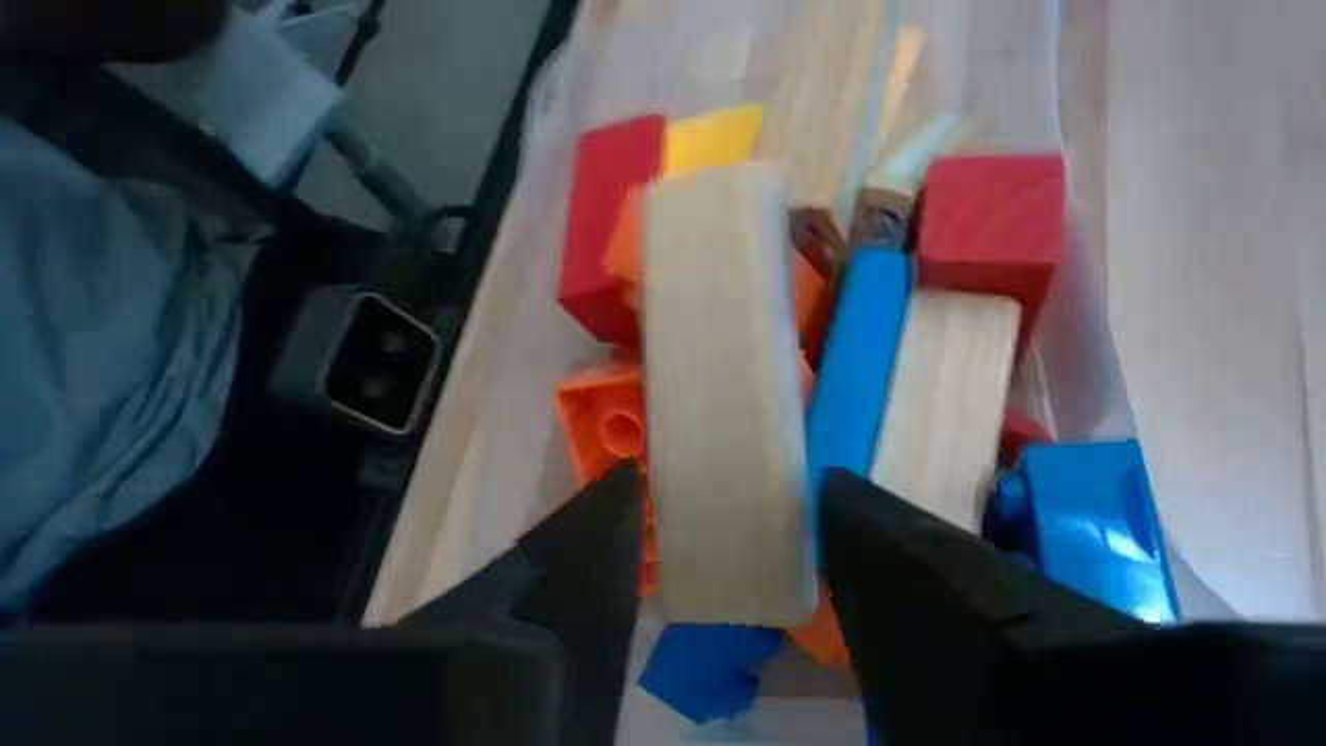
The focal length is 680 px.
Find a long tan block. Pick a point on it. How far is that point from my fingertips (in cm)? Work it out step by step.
Where the fingertips would meet: at (737, 493), depth ≈ 10.9 cm
Long tan block: at (713, 394), depth ≈ 11.0 cm
Ahead = object depth − fingertip depth = 11.0 − 10.9 = 0.1 cm
Right of the fingertips ≈ -0.4 cm
Down from the fingertips ≈ -1.6 cm
Total distance = √(ahead² + right² + down²) = √(0.1² + (-0.4)² + (-1.6)²) = 1.7 cm
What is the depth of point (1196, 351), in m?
0.185
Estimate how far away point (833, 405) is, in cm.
15.2
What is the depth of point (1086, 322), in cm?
19.8
